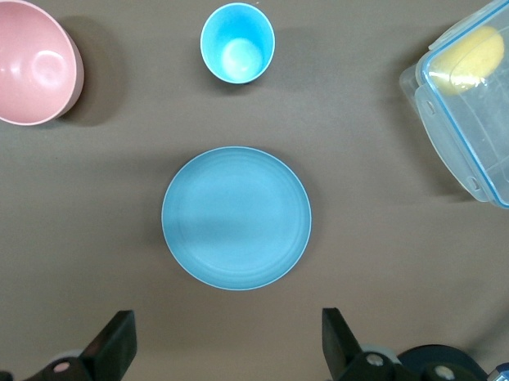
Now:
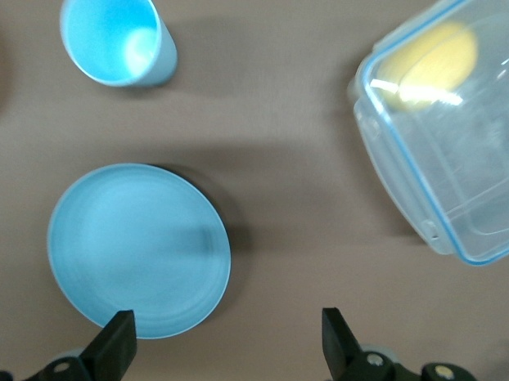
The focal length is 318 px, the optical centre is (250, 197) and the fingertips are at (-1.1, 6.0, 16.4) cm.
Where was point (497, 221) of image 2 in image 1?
out of view
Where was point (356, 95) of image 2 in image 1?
[409, 84]
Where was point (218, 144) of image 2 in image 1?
[298, 128]
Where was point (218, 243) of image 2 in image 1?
[299, 209]
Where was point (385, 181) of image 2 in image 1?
[436, 149]
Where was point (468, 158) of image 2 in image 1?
[503, 126]
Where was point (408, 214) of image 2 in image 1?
[455, 173]
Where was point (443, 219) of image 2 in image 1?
[483, 174]
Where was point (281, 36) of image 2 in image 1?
[346, 41]
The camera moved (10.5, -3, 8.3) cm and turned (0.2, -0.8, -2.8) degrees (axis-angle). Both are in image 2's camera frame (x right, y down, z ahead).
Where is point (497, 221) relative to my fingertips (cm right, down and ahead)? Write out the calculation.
Same point in image 1: out of view, so can't triangulate
Depth ≈ 26.0 cm
Right of the camera ≈ 20.4 cm
Down from the camera ≈ 2.0 cm
From the fingertips = (right, down, depth) - fingertips = (20.4, 2.0, 26.0) - (-1.1, 6.0, 16.4) = (21.5, -4.0, 9.6) cm
Would the fingertips close on that exact spot? no
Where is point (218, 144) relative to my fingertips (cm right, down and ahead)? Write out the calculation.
Same point in image 1: (298, 128)
Lens distortion: small
With the camera's turn undone = (298, 128) rotated by (-0.2, 0.8, 2.8) degrees = (306, 132)
Disparity in x = 306 - 218 = 88 px
Pixels from centre = 306 - 250 = 56 px
Depth = (focal length * move right - pixels from centre * move ahead) / disparity = (318 * 10.5 - 56 * 8.3) / 88 = (3339 - 464.8) / 88 = 2874.2 / 88 = 32.7 cm
Right of the camera = (x - centre x) * depth / focal length = (218 - 250) * 32.7 / 318 = -3.3 cm
Down from the camera = (y - centre y) * depth / focal length = (144 - 197) * 32.7 / 318 = -5.5 cm
From the fingertips = (right, down, depth) - fingertips = (-3.3, -5.5, 32.7) - (-1.1, 6.0, 16.4) = (-2.2, -11.5, 16.3) cm
Would the fingertips close on that exact spot? no
